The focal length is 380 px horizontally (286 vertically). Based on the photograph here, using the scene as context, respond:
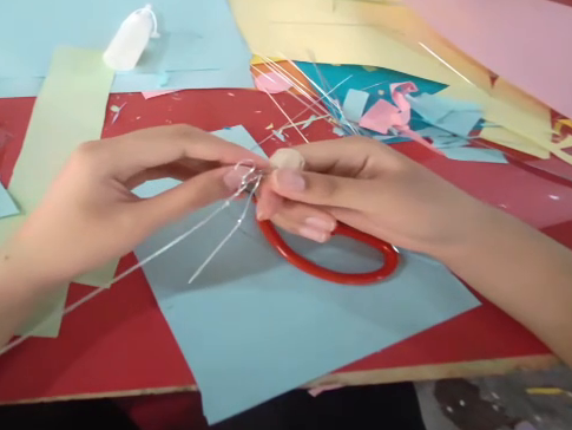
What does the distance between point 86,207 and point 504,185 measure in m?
0.319

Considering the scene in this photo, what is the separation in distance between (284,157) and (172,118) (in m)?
0.142

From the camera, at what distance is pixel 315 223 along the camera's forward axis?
20.4 cm

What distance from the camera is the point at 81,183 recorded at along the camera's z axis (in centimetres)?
14.7

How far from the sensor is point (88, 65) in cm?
27.6

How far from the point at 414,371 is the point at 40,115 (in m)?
0.330

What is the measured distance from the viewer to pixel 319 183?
0.189m

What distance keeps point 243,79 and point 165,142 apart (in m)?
0.200

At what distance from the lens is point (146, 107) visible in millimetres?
284

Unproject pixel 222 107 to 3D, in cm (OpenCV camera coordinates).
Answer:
(-4.9, -11.7, 30.4)

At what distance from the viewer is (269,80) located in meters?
0.325

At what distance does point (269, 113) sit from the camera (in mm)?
314

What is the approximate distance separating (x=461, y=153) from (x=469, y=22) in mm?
229

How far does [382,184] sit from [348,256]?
10.0 centimetres

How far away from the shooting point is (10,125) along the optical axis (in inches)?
9.54

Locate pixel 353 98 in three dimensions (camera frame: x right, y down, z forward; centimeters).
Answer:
(5.8, -13.1, 33.8)

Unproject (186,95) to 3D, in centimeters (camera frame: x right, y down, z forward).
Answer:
(-7.9, -13.2, 30.0)

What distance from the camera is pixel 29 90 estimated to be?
25.2cm
